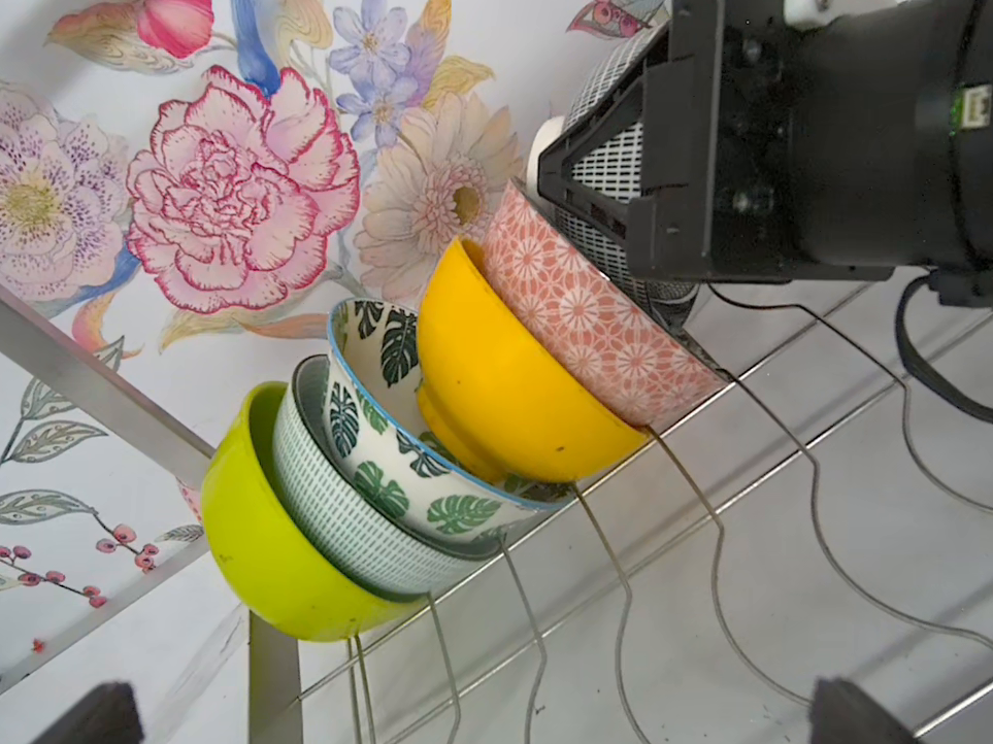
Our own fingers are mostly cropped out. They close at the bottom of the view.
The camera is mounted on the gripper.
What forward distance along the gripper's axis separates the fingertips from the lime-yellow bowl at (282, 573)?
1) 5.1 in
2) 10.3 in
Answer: 1
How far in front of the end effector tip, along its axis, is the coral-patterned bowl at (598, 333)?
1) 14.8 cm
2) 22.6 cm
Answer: 1
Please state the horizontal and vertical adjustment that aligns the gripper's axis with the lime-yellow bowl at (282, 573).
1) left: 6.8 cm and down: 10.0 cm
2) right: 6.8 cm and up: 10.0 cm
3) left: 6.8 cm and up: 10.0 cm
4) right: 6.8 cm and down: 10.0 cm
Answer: 1
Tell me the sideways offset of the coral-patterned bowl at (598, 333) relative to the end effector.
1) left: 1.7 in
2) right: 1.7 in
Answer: 2
